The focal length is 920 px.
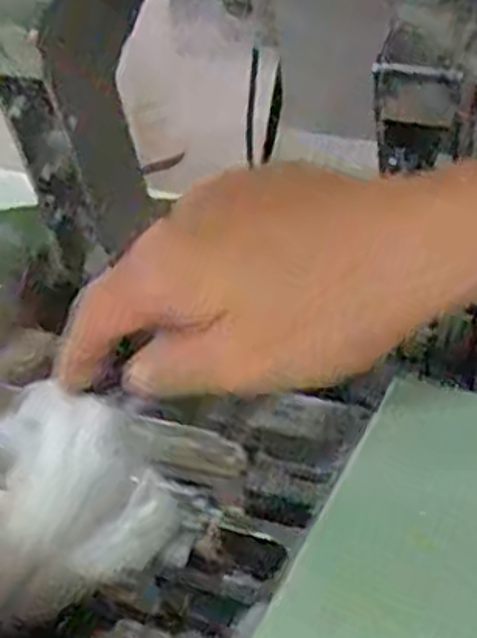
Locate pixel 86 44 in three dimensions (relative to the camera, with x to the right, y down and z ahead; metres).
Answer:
(-0.095, -0.172, 0.606)

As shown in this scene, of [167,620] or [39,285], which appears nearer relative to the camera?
[167,620]

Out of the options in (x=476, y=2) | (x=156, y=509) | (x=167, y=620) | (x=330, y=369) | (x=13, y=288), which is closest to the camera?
(x=330, y=369)

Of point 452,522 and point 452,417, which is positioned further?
point 452,417

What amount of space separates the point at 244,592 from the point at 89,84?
0.40 m

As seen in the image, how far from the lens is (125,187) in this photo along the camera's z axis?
0.62 metres

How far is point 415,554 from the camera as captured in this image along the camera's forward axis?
0.28m

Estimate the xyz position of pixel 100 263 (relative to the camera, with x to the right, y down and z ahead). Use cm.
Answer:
(-9.6, -3.8, 66.4)

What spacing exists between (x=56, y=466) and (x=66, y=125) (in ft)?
1.08

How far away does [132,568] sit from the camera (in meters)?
0.31

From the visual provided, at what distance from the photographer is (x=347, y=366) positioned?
0.26 metres

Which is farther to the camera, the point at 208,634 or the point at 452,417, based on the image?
the point at 452,417

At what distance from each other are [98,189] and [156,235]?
13.95 inches

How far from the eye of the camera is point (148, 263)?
274 mm

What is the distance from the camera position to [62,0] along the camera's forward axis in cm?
58.4

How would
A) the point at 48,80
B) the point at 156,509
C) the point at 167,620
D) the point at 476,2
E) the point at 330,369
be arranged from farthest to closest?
the point at 48,80 > the point at 476,2 > the point at 156,509 > the point at 167,620 > the point at 330,369

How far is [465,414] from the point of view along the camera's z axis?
1.080 ft

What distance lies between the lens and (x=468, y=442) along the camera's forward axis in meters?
0.32

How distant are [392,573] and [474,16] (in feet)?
1.04

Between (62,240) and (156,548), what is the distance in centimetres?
37.9

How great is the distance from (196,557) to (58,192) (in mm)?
373

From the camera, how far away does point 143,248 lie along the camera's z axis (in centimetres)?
28.0

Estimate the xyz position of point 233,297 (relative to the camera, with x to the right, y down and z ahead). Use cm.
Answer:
(-0.1, -0.6, 26.4)
